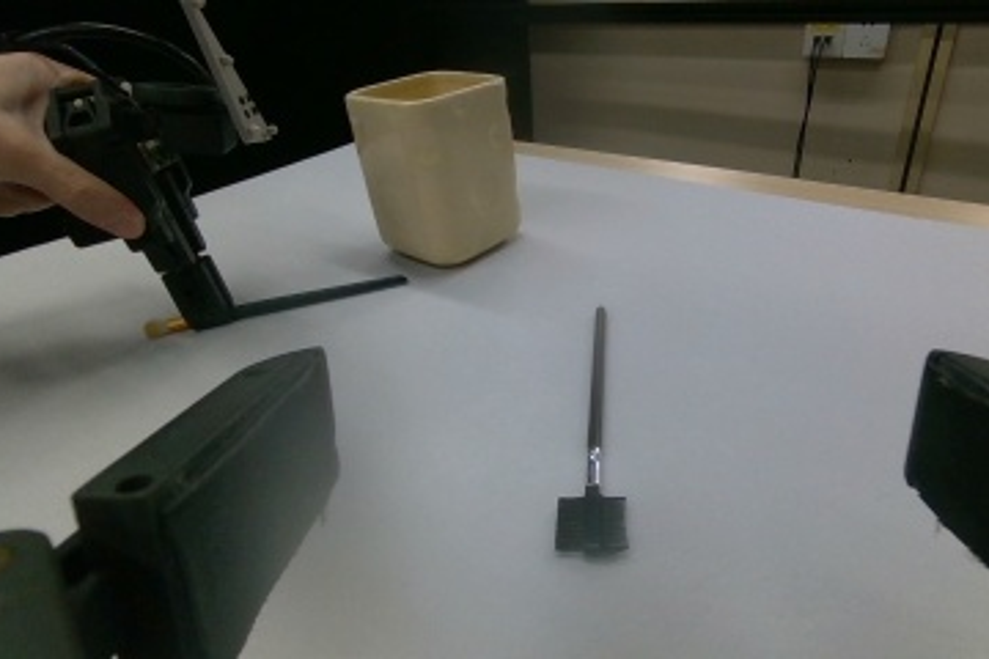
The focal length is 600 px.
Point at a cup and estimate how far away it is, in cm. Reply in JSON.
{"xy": [429, 116], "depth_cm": 34.4}
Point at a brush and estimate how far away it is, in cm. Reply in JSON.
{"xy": [592, 514], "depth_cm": 21.7}
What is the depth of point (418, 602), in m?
0.196
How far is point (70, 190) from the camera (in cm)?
28.1
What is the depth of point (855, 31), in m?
1.251
